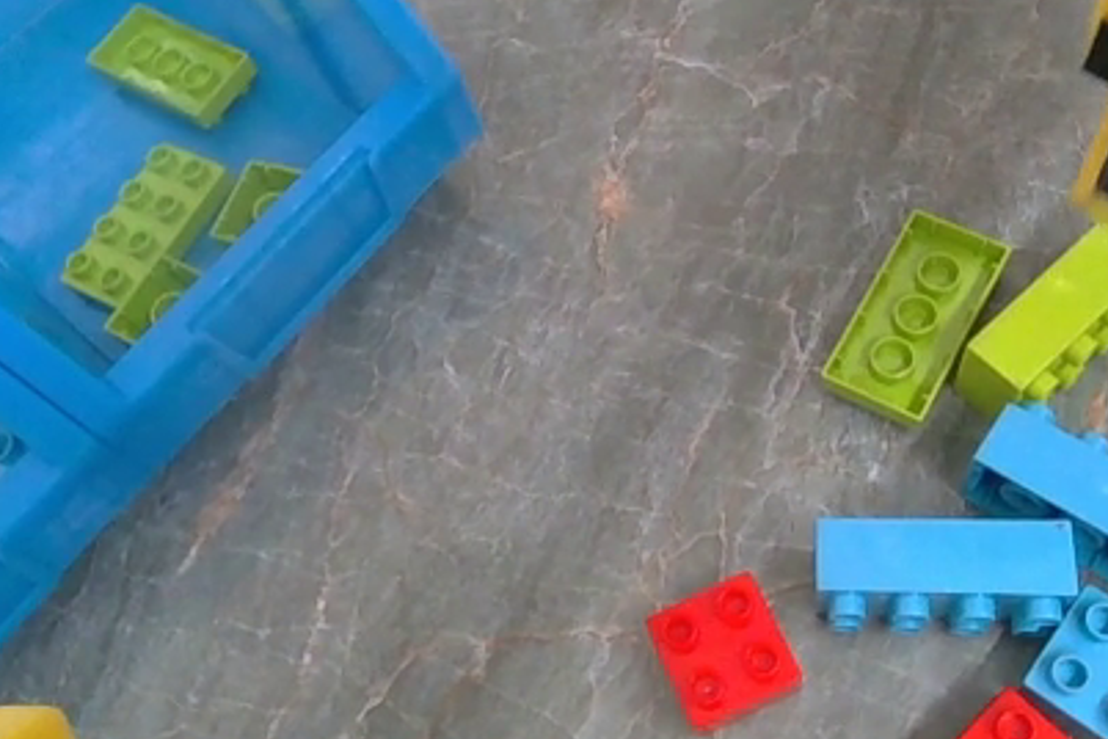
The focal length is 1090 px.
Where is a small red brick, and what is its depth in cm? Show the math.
Position in the image: (726, 649)
Endpoints: (697, 594), (751, 709)
Span in the image = √((751 − 697)² + (709 − 594)²) = 127 px
Physical span ≈ 3.2 cm
Depth = focal length × physical span ÷ span in the image = 1090 × 3.2 ÷ 127 = 27.5 cm
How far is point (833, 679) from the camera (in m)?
0.295
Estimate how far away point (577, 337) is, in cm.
35.3
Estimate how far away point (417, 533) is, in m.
0.333
